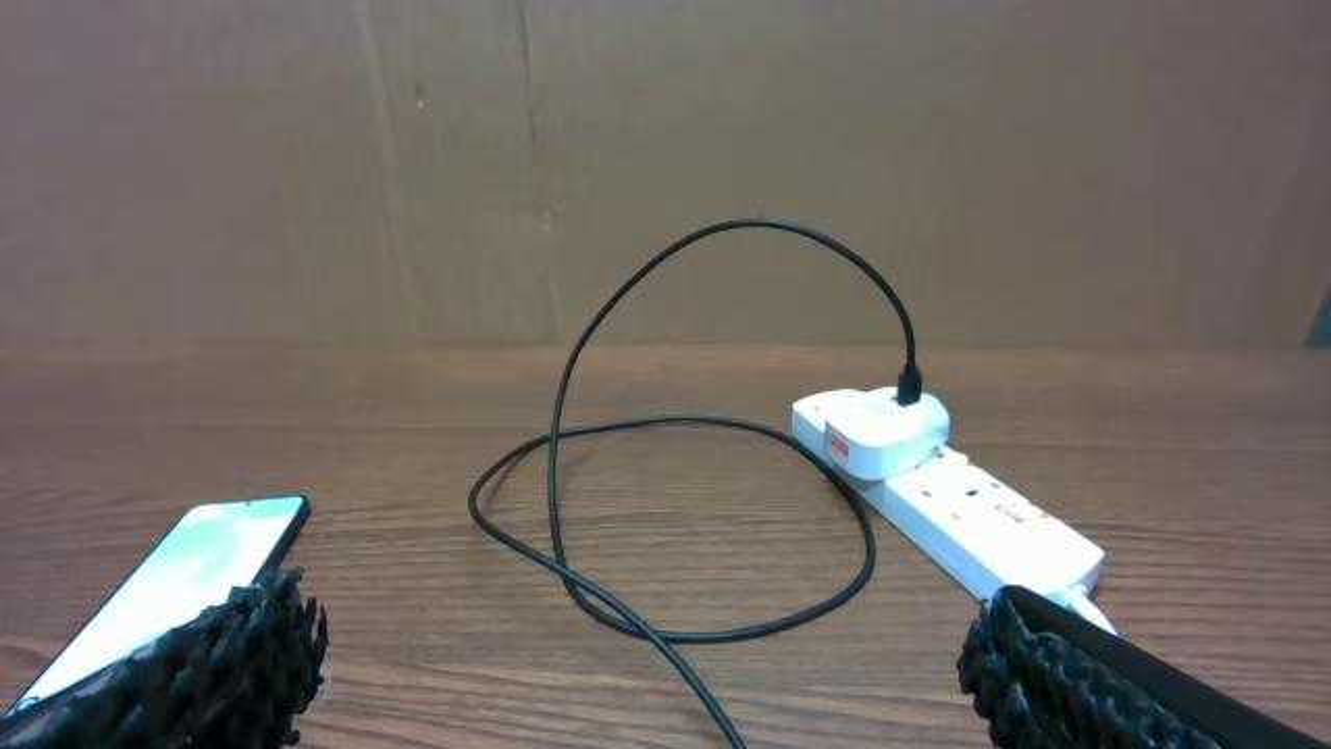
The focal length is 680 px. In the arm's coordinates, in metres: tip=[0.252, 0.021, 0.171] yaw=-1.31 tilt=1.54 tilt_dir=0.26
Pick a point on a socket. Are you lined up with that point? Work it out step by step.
Socket: at (978, 510)
Going straight down, the gripper lands: below the image
Gap right in the image ≈ 0.161 m
Gap up in the image ≈ 0.217 m
Image right, in the arm's axes = (cos(yaw), sin(yaw)) = (cos(-1.31), sin(-1.31)) = (0.258, -0.966)
Image up, in the arm's axes = (-sin(yaw), cos(yaw)) = (0.966, 0.258)
Move = gap right · image right + gap up · image up = 0.161 · (0.258, -0.966) + 0.217 · (0.966, 0.258) = (0.251, -0.100) m
New position = tip + move = (0.252, 0.021) + (0.251, -0.100) = (0.503, -0.079) m
Length of the move = √(0.251² + (-0.100)²) = 0.270 m
Lined up (within 0.02 m)? 0.270 ≥ 0.02, so no
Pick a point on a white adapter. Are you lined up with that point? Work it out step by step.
White adapter: at (874, 433)
Going straight down, the gripper lands: below the image
Gap right in the image ≈ 0.115 m
Gap up in the image ≈ 0.255 m
Image right, in the arm's axes = (cos(yaw), sin(yaw)) = (cos(-1.31), sin(-1.31)) = (0.258, -0.966)
Image up, in the arm's axes = (-sin(yaw), cos(yaw)) = (0.966, 0.258)
Move = gap right · image right + gap up · image up = 0.115 · (0.258, -0.966) + 0.255 · (0.966, 0.258) = (0.276, -0.045) m
New position = tip + move = (0.252, 0.021) + (0.276, -0.045) = (0.528, -0.024) m
Length of the move = √(0.276² + (-0.045)²) = 0.280 m
Lined up (within 0.02 m)? 0.280 ≥ 0.02, so no
